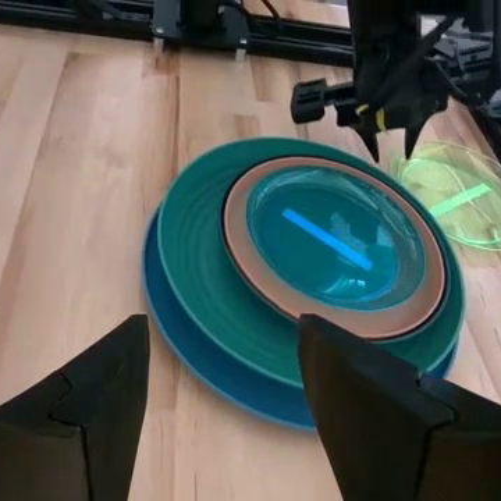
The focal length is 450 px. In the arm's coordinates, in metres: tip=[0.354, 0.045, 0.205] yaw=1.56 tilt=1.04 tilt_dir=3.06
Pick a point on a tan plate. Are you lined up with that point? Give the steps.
Tan plate: pixel (383, 324)
Spot straight below the gripper: (160, 497)
Offset right in the picture ≈ 0.152 m
Offset up in the picture ≈ 0.108 m
Picture right, in the arm's axes = (cos(yaw), sin(yaw)) = (cos(1.56), sin(1.56)) = (0.011, 1.000)
Picture up, in the arm's axes = (-sin(yaw), cos(yaw)) = (-1.000, 0.011)
Move = offset right · picture right + offset up · picture up = 0.152 · (0.011, 1.000) + 0.108 · (-1.000, 0.011) = (-0.106, 0.153) m
New position = tip + move = (0.354, 0.045) + (-0.106, 0.153) = (0.248, 0.198) m
Distance to move = √((-0.106)² + 0.153²) = 0.186 m
Lined up (within 0.02 m)? 0.186 ≥ 0.02, so no
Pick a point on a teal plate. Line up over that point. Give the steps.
Teal plate: pixel (244, 326)
Spot straight below the gripper: (160, 497)
Offset right in the picture ≈ 0.051 m
Offset up in the picture ≈ 0.102 m
Picture right, in the arm's axes = (cos(yaw), sin(yaw)) = (cos(1.56), sin(1.56)) = (0.011, 1.000)
Picture up, in the arm's axes = (-sin(yaw), cos(yaw)) = (-1.000, 0.011)
Move = offset right · picture right + offset up · picture up = 0.051 · (0.011, 1.000) + 0.102 · (-1.000, 0.011) = (-0.101, 0.052) m
New position = tip + move = (0.354, 0.045) + (-0.101, 0.052) = (0.253, 0.097) m
Distance to move = √((-0.101)² + 0.052²) = 0.114 m
Lined up before moving (within 0.02 m)? 0.114 ≥ 0.02, so no
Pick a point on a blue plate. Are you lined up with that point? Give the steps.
Blue plate: pixel (266, 397)
Spot straight below the gripper: (160, 497)
Offset right in the picture ≈ 0.066 m
Offset up in the picture ≈ 0.058 m
Picture right, in the arm's axes = (cos(yaw), sin(yaw)) = (cos(1.56), sin(1.56)) = (0.011, 1.000)
Picture up, in the arm's axes = (-sin(yaw), cos(yaw)) = (-1.000, 0.011)
Move = offset right · picture right + offset up · picture up = 0.066 · (0.011, 1.000) + 0.058 · (-1.000, 0.011) = (-0.057, 0.067) m
New position = tip + move = (0.354, 0.045) + (-0.057, 0.067) = (0.297, 0.112) m
Distance to move = √((-0.057)² + 0.067²) = 0.088 m
Lined up (within 0.02 m)? 0.088 ≥ 0.02, so no
